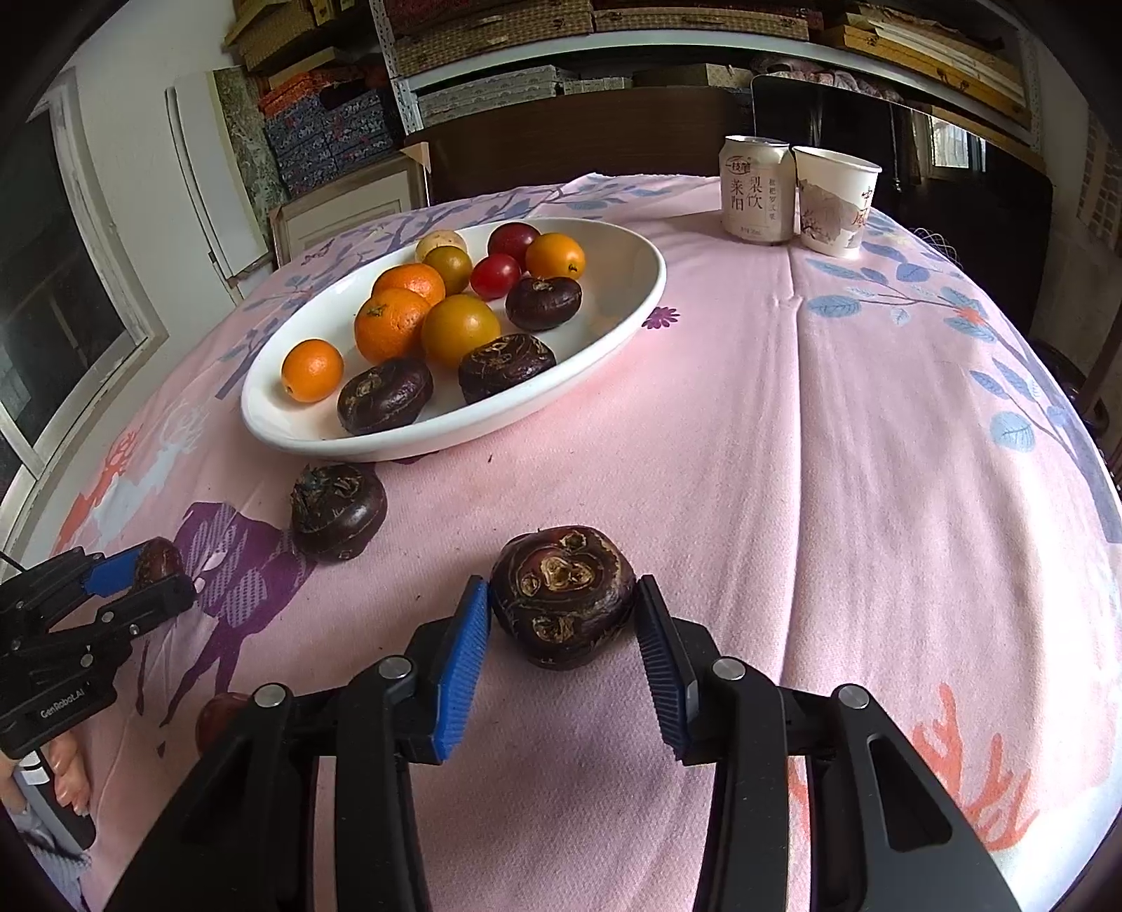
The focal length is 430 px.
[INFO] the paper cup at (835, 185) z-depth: 21.5 centimetres.
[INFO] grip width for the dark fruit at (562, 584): 3.9 centimetres.
